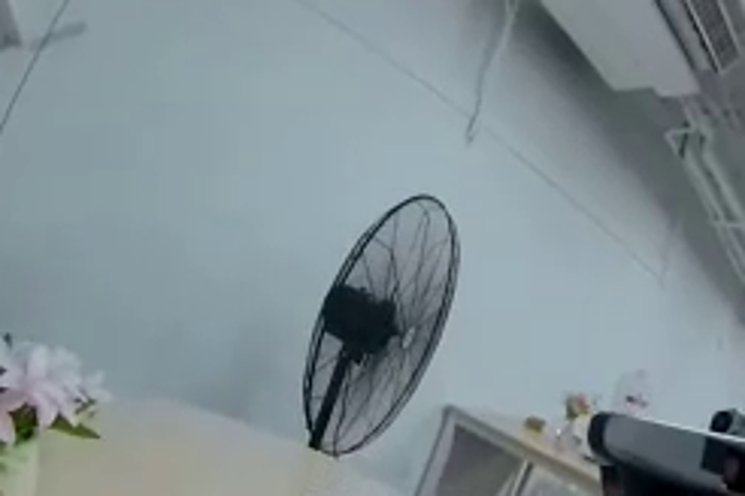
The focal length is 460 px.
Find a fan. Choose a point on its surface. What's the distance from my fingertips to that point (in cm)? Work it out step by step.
Where the fingertips would meet: at (364, 483), depth ≈ 11.0 cm
Fan: at (386, 306), depth ≈ 131.8 cm
Ahead = object depth − fingertip depth = 131.8 − 11.0 = 120.8 cm
Right of the fingertips ≈ 14.5 cm
Down from the fingertips ≈ 4.4 cm
Distance = √(ahead² + right² + down²) = √(120.8² + 14.5² + 4.4²) = 121.7 cm
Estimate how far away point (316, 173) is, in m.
1.82
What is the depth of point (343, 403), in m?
1.36
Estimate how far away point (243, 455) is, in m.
0.85
